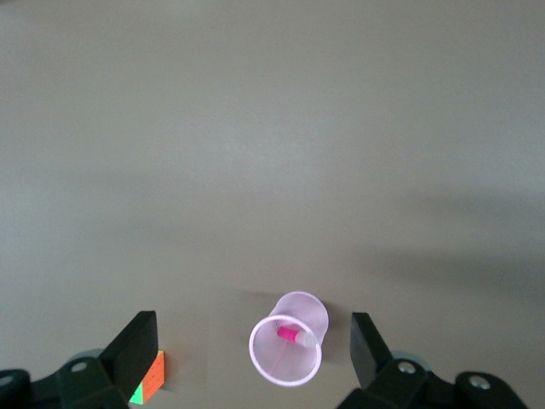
Pixel (420, 352) or pixel (88, 157): which one is nearer the camera?
Pixel (420, 352).
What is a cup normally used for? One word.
Drinking
How far off is the magenta-pink marker at pixel (289, 334) from whoever took this picture (centimeters)?
About 47.2 cm.
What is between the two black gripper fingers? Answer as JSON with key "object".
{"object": "cup"}
distance from camera to pixel (106, 192) (centimeters)?
About 56.3 cm.
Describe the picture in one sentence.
A pale purple cup with a pink-and-white object inside sits on a plain grey surface between two black gripper fingers, with a small orange and green object beside the left finger.
